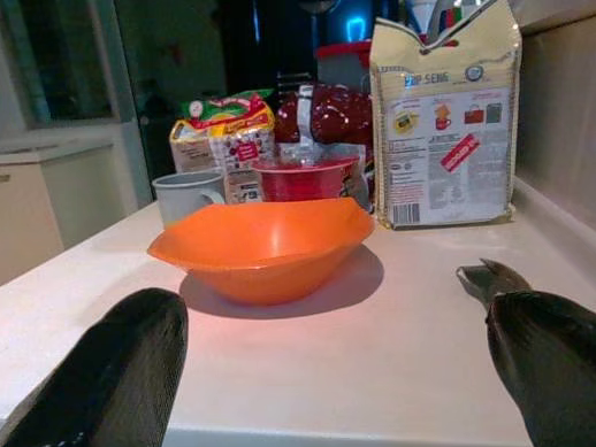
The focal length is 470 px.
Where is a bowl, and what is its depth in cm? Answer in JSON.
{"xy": [264, 246], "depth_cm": 46.0}
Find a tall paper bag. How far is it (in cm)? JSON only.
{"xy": [442, 121], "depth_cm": 48.8}
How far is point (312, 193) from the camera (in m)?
0.518
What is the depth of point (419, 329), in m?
0.325
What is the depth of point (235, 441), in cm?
24.4
